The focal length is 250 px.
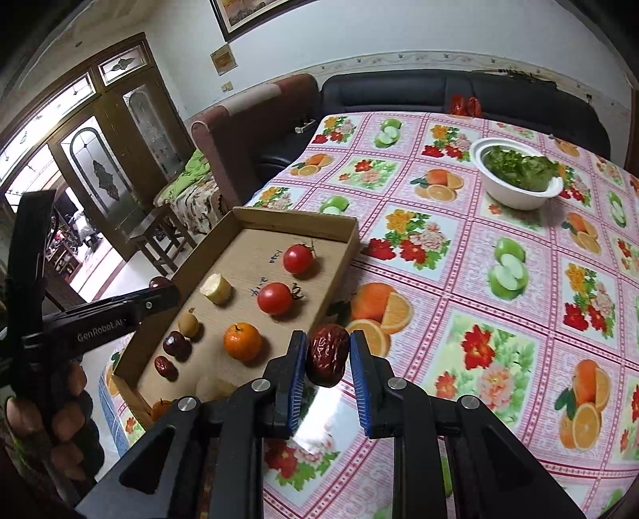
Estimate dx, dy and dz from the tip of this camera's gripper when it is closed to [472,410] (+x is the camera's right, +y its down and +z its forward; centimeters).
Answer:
(4.7, 0.8, -6.8)

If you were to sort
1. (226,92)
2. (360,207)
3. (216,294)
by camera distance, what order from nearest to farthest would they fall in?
(216,294), (360,207), (226,92)

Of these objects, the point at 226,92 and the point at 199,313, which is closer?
the point at 199,313

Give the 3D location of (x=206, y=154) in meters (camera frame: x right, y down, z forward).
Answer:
(-0.670, -0.673, 1.142)

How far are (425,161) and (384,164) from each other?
0.072m

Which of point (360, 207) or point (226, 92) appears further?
point (226, 92)

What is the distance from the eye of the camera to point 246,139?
1.192 metres

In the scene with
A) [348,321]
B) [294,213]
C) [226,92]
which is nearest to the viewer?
[348,321]

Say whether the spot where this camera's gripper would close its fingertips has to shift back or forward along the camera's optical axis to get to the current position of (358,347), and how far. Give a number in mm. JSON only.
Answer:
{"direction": "back", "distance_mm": 25}

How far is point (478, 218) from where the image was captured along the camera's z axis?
0.265 metres

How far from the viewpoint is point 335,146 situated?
459mm

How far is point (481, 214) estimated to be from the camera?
10.54 inches

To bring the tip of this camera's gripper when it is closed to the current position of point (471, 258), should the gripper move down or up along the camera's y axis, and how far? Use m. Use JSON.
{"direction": "up", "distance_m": 0.054}

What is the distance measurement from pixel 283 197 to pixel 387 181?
0.177 m

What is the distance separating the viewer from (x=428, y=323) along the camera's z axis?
207 millimetres

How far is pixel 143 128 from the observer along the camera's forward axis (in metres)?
1.926

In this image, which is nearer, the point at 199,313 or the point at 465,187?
the point at 199,313

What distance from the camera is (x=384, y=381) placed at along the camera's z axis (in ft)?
0.270

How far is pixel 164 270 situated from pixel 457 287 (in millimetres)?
2120

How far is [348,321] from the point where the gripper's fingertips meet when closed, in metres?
0.103

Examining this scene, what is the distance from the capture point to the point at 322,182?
0.395m

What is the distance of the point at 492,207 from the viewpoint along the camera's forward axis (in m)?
0.271

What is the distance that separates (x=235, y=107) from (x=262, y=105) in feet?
0.599

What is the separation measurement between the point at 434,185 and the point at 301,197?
0.211 metres

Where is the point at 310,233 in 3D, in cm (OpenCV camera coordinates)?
(-2.0, -5.3, 31.1)

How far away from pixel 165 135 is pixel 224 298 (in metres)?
3.276

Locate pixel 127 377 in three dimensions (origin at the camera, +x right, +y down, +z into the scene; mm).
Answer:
(-250, 130, 213)
